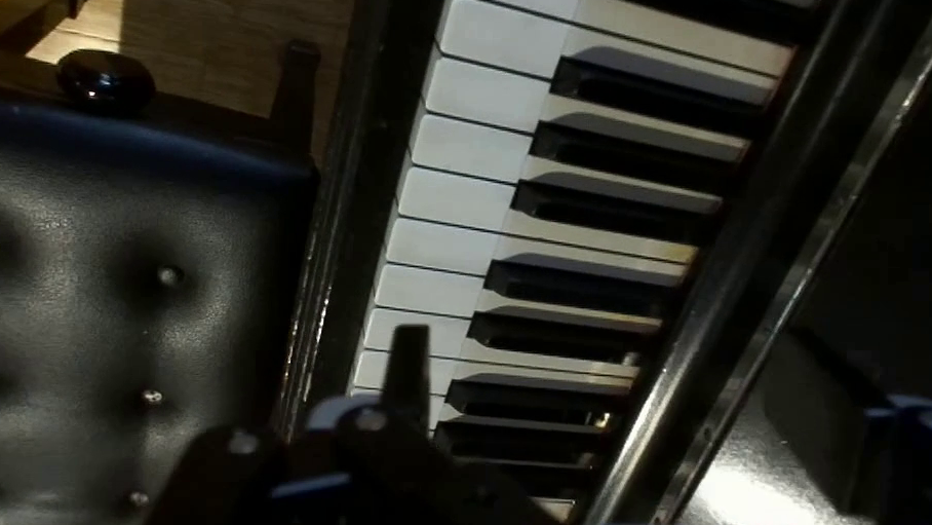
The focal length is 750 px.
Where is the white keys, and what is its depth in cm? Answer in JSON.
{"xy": [463, 153], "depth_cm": 31.3}
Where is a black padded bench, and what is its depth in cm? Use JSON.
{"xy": [72, 319], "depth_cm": 64.4}
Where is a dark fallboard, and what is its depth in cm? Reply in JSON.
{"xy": [924, 247], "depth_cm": 27.3}
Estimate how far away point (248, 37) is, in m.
0.999
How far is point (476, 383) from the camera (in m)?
0.383
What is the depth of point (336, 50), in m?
1.018
